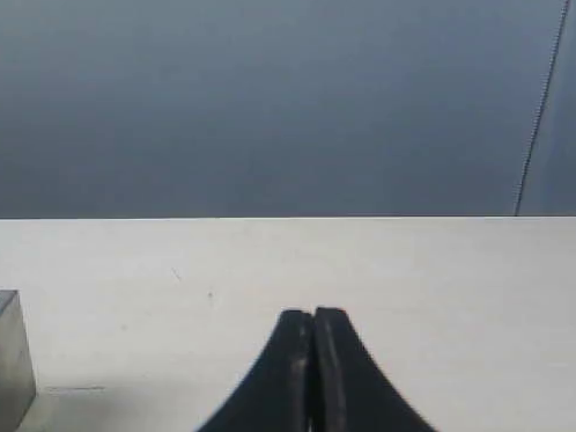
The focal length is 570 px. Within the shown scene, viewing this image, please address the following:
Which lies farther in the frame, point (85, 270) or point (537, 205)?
point (537, 205)

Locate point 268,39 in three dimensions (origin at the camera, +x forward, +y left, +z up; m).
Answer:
(0.783, 0.026, 0.243)

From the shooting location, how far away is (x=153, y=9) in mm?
776

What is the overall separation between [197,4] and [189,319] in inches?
17.96

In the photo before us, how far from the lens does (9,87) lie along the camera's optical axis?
0.836m

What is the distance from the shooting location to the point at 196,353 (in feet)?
1.542

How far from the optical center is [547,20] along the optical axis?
0.755 metres

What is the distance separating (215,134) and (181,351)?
0.437 meters

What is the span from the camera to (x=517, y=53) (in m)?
0.775

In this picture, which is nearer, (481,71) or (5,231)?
(5,231)

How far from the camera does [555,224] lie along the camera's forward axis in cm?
67.8

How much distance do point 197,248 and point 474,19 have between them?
48.0 cm

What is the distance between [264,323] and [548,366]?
0.771 ft

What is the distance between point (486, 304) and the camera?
0.527 m

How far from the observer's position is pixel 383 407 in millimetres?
80

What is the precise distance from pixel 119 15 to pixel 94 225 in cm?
29.7

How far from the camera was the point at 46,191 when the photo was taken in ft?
2.962

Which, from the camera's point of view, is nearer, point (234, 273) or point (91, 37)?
point (234, 273)

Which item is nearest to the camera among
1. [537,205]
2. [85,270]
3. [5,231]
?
[85,270]

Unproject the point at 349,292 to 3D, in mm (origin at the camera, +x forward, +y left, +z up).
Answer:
(548, -60, -73)

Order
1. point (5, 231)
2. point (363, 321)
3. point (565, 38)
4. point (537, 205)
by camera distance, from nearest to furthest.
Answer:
point (363, 321) → point (5, 231) → point (565, 38) → point (537, 205)

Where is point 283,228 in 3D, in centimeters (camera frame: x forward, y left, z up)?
(67.3, 0.5, -1.5)

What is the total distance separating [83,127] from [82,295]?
1.247 ft
